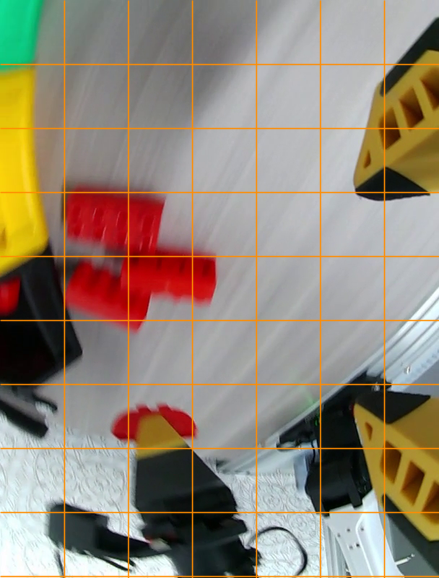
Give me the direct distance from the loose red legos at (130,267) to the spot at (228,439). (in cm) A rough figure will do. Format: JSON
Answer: {"answer_cm": 37}
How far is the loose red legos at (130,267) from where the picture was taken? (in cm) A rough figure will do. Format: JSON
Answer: {"answer_cm": 19}
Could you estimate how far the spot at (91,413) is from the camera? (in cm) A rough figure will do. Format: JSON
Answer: {"answer_cm": 39}
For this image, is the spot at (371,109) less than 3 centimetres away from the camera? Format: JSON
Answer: {"answer": false}
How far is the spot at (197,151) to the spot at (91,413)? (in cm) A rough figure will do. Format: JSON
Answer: {"answer_cm": 38}
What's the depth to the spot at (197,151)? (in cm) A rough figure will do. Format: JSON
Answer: {"answer_cm": 17}
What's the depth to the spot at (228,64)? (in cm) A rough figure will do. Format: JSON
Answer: {"answer_cm": 14}
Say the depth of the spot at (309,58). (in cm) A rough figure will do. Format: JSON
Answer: {"answer_cm": 13}
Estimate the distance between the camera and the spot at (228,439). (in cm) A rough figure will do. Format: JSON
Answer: {"answer_cm": 45}
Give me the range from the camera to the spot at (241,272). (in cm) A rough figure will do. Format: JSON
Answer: {"answer_cm": 24}
